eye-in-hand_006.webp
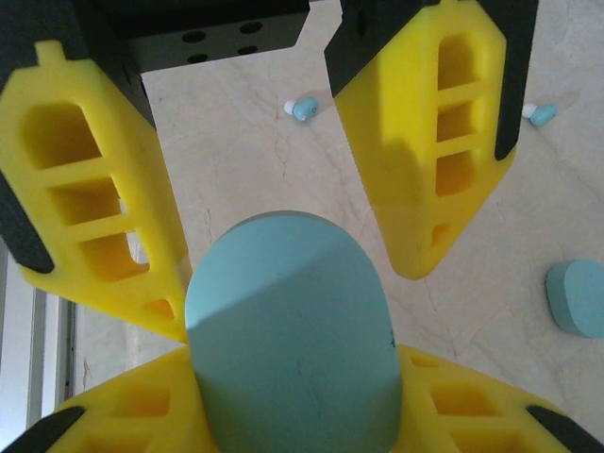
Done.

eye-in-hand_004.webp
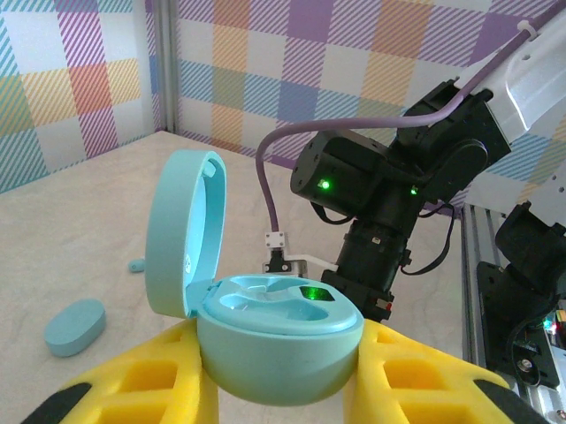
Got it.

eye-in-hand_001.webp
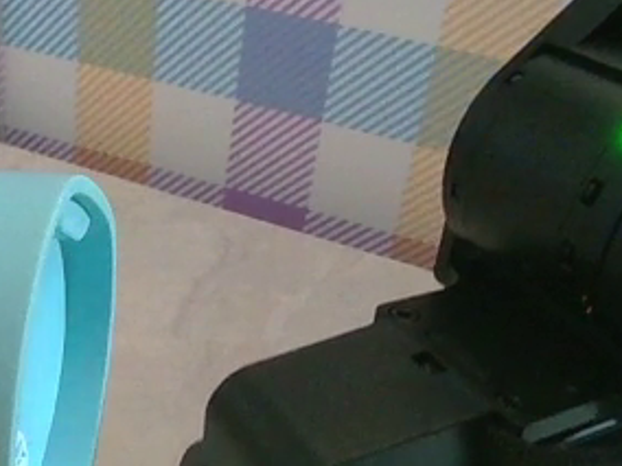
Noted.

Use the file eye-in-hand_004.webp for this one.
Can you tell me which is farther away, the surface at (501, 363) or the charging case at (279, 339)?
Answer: surface at (501, 363)
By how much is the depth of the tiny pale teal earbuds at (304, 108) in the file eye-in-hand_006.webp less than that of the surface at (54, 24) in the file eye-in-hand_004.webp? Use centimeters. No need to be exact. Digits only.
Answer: 28
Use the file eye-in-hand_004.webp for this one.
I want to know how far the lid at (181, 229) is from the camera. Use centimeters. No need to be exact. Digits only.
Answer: 7
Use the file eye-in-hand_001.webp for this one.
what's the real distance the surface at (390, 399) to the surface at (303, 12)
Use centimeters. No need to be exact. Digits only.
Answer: 64
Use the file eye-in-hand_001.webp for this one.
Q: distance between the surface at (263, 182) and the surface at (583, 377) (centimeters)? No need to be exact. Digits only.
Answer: 67
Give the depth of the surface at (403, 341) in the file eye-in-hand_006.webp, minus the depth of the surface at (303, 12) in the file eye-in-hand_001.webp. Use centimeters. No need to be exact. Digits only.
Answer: -49
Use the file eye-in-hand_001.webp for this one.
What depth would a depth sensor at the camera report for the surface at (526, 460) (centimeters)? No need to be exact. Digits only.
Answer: 18
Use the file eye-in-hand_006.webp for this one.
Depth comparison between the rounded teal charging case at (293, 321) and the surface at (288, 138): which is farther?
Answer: surface at (288, 138)
